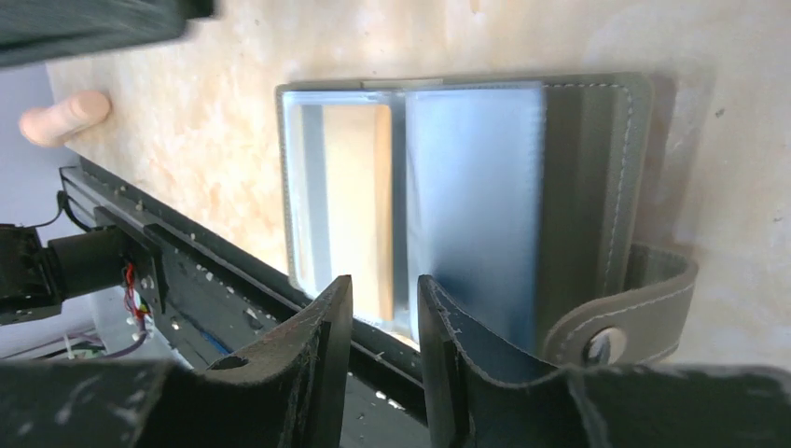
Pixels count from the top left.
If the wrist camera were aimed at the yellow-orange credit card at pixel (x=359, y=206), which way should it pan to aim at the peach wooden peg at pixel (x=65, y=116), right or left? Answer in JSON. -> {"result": "left"}
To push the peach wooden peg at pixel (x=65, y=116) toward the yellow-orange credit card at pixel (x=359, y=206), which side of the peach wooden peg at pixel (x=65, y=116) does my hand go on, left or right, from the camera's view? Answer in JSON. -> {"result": "left"}
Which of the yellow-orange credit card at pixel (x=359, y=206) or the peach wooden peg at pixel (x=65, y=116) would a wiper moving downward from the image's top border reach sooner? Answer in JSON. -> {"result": "the peach wooden peg"}
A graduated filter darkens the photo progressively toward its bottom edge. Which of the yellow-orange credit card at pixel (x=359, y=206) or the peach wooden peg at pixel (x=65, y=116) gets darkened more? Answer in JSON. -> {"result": "the yellow-orange credit card"}
